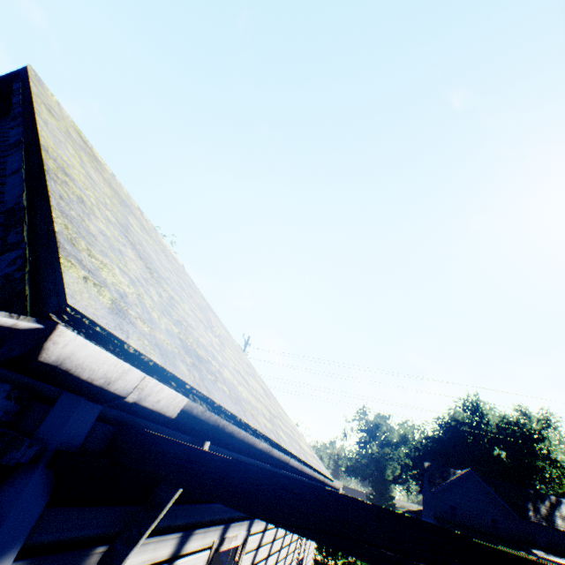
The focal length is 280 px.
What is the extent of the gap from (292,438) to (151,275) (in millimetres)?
4192

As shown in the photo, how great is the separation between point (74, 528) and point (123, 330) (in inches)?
37.9

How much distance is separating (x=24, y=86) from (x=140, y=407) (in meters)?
4.97

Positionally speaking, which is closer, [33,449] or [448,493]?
[33,449]

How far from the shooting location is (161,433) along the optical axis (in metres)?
1.77

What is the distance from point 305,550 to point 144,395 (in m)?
8.63

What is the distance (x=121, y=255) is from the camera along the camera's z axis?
2.08 metres

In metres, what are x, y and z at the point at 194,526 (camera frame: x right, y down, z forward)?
(-0.69, 1.92, 2.22)

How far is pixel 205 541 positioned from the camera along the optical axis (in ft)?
7.84

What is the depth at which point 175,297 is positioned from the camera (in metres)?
3.22

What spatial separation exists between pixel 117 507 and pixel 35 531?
1.42 feet

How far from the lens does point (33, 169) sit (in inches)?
69.1

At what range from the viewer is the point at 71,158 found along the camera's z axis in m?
2.88

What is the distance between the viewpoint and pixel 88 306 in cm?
104

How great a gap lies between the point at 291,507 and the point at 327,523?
0.47 ft

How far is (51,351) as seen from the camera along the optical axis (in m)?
0.74

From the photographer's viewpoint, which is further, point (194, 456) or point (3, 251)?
point (3, 251)

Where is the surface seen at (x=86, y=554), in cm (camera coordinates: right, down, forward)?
(-94, 131, 136)

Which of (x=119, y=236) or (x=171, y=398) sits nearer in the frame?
(x=171, y=398)

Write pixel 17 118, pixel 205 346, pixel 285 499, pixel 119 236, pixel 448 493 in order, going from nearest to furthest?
1. pixel 285 499
2. pixel 119 236
3. pixel 205 346
4. pixel 17 118
5. pixel 448 493

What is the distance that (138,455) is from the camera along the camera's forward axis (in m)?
1.35

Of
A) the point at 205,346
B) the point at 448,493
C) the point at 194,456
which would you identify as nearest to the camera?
the point at 194,456

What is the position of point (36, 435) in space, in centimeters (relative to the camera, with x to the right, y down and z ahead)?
(-104, 65, 120)
